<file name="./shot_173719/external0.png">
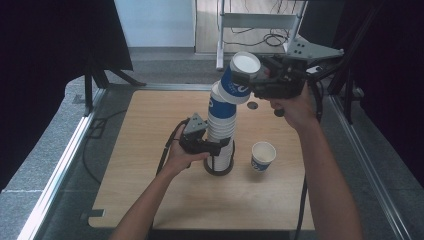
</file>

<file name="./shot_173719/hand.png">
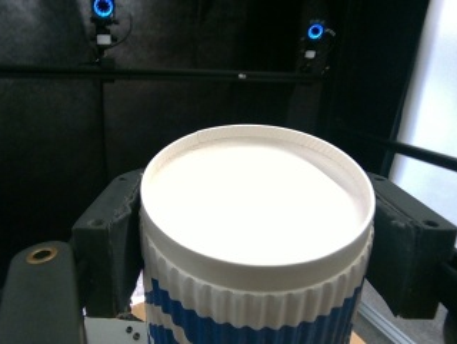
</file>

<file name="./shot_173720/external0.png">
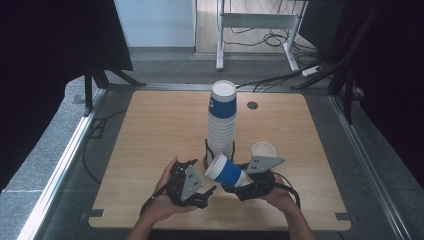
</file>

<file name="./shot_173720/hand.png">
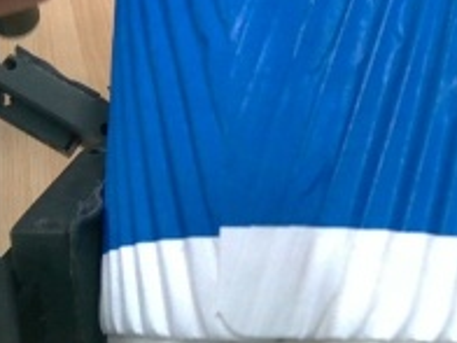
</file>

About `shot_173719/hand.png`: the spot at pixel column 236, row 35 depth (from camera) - 1.3 meters
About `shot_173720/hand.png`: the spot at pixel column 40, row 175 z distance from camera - 0.3 meters
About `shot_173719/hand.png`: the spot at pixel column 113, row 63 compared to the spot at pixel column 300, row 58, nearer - the spot at pixel column 113, row 63
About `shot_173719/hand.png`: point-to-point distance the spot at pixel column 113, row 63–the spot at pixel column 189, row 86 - 0.3 meters
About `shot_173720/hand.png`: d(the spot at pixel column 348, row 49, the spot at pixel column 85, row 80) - 0.3 meters
